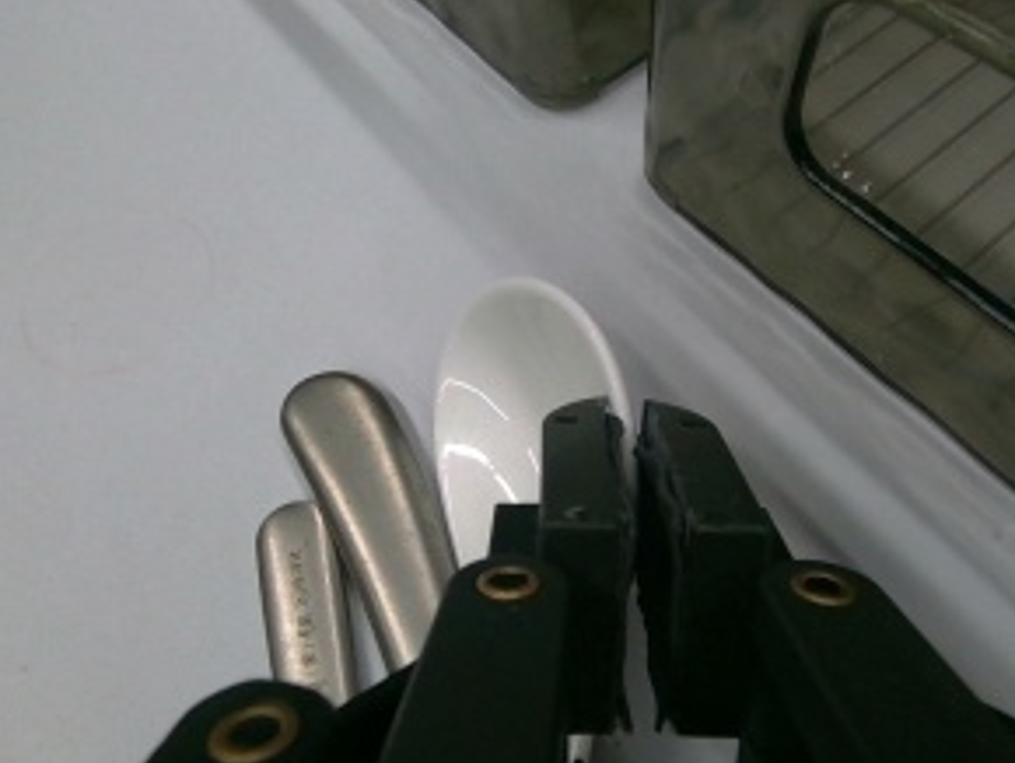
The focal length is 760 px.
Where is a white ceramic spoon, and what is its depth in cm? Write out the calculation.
Pixel: (505, 397)
Edges: (434, 433), (625, 389)
Span in the image = √((625 − 434)² + (433 − 389)²) = 196 px
Actual span ≈ 3.0 cm
Depth = focal length × actual span ÷ span in the image = 760 × 3.0 ÷ 196 = 11.6 cm
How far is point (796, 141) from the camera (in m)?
0.110
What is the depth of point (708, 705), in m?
0.074
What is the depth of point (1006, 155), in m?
0.148
